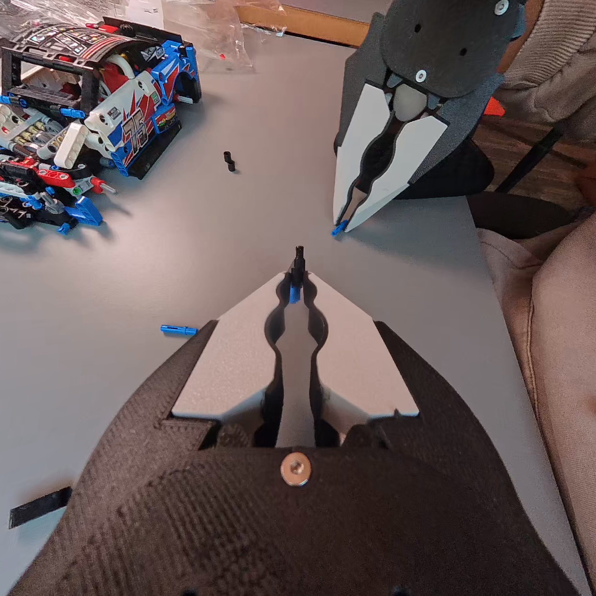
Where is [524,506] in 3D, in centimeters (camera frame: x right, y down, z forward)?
(13.5, 12.4, 14.9)

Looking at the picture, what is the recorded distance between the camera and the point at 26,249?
191 mm

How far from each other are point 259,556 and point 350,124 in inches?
8.99

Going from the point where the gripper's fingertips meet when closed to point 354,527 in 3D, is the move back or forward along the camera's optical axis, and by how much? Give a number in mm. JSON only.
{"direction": "back", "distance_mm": 110}

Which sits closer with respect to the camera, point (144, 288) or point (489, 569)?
point (489, 569)

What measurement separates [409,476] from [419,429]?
0.048ft

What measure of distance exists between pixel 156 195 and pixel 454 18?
0.247m

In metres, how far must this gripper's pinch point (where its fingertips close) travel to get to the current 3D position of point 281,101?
0.316

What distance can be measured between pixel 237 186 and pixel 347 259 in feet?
0.439

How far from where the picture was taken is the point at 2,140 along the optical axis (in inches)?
7.59

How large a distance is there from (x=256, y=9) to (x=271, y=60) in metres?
0.105

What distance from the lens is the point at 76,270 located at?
0.616 ft

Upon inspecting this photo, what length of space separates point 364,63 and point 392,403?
0.694 feet

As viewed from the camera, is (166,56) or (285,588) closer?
(285,588)

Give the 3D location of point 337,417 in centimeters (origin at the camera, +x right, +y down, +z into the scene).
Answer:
(1.1, 3.3, 7.0)

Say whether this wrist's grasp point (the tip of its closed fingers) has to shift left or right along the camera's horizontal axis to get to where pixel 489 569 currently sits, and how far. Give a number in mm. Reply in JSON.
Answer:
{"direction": "right", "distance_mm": 30}

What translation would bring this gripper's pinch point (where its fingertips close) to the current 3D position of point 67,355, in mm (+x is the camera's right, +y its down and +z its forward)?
(-147, 51, 7)

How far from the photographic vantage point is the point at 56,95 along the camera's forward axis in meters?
0.202

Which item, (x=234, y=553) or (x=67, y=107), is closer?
(x=234, y=553)

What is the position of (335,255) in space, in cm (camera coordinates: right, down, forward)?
(3.3, -3.9, 22.5)

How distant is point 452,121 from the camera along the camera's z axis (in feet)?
0.548

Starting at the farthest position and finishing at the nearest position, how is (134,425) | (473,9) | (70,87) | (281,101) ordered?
(281,101) → (70,87) → (473,9) → (134,425)

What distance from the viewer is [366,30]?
0.439m

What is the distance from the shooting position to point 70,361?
0.518ft

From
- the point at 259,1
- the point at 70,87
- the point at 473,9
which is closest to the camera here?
the point at 473,9

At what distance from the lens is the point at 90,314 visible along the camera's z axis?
17.3 centimetres

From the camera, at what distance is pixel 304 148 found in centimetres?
29.6
